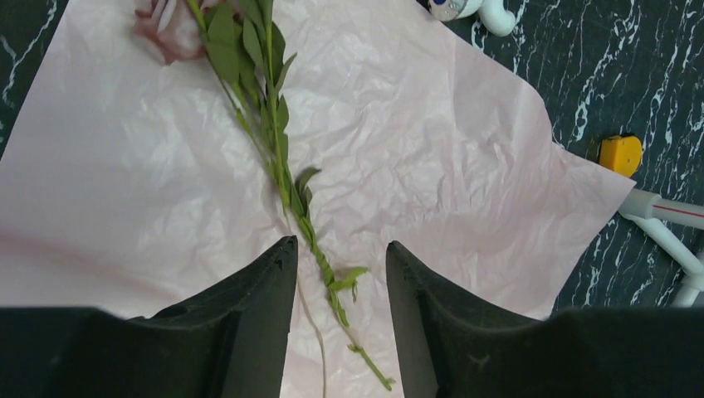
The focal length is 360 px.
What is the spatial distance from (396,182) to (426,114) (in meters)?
0.063

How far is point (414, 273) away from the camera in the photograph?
0.103 meters

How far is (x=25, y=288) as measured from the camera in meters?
0.204

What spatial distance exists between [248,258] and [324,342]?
0.380 ft

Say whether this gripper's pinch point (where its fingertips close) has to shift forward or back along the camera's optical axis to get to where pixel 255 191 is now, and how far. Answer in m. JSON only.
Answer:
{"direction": "forward", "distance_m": 0.109}

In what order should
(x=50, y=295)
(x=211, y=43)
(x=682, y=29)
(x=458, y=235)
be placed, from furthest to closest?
(x=682, y=29)
(x=458, y=235)
(x=50, y=295)
(x=211, y=43)

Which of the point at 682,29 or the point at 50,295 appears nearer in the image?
the point at 50,295

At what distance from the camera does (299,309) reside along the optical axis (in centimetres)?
30.4

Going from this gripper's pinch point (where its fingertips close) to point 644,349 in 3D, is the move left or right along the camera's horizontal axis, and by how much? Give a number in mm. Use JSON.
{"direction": "right", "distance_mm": 29}

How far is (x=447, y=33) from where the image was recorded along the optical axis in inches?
11.55

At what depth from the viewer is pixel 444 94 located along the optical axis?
30.6 centimetres

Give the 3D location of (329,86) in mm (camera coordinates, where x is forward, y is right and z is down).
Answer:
(264, -12, -85)

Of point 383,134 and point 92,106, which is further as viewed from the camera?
point 383,134

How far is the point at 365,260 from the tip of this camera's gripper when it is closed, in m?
0.174

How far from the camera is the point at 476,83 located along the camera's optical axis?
307 mm

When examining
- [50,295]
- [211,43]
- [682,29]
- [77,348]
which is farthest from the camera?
[682,29]

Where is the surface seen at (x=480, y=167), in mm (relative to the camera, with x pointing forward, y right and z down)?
(330, 124, -32)

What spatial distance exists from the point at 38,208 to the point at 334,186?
18.9 cm

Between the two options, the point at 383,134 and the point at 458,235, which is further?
the point at 458,235

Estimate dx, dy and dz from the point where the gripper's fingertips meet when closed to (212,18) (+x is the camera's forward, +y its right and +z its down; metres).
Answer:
(0.035, -0.067, -0.113)

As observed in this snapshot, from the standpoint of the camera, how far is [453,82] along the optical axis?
12.05 inches

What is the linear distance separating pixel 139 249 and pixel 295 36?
0.177 metres

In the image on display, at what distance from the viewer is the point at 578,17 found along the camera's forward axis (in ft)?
1.195

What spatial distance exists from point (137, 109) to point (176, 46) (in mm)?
50

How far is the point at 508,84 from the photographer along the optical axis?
0.302 metres

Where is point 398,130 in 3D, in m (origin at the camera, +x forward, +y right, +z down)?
(0.299, 0.044, -0.060)

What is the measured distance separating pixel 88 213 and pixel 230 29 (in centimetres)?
14.1
